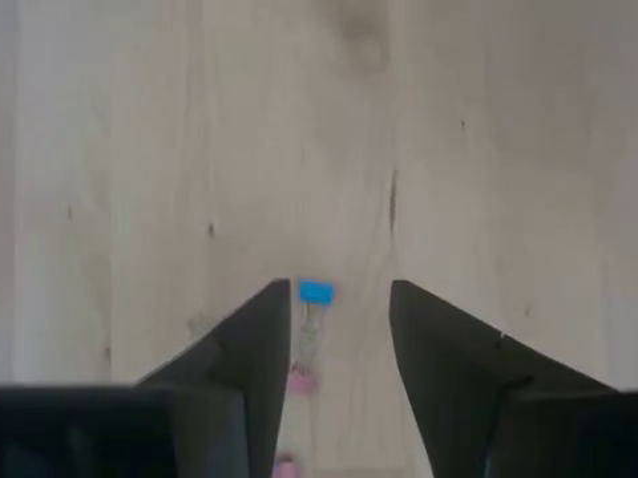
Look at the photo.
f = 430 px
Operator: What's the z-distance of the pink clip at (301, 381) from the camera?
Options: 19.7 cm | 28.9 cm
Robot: 19.7 cm
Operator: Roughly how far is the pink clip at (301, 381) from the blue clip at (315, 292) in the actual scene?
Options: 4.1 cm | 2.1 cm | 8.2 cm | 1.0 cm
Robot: 4.1 cm
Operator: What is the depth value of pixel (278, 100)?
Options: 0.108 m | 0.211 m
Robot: 0.211 m
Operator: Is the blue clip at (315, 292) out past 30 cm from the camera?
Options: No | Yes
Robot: No
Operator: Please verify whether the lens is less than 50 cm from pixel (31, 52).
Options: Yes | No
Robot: Yes
